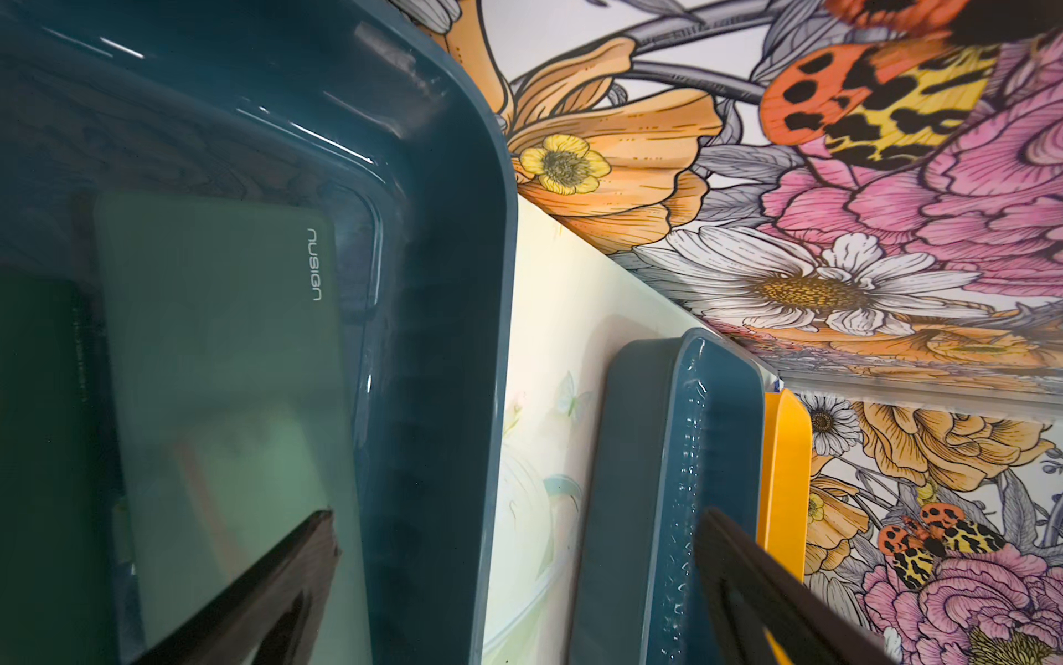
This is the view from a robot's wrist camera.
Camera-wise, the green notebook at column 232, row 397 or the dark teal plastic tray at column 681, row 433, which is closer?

The green notebook

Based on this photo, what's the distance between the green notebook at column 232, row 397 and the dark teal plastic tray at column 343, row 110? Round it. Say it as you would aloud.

Eleven centimetres

